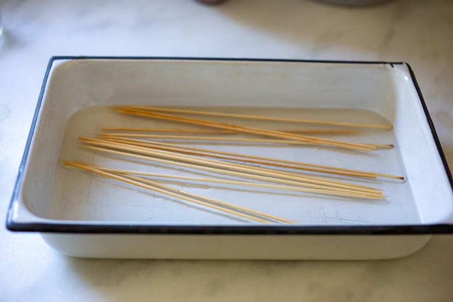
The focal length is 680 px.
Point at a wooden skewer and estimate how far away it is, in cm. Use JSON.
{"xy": [222, 182], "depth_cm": 54.5}
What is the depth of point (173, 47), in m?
0.664
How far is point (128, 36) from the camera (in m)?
0.669
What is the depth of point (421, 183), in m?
0.540
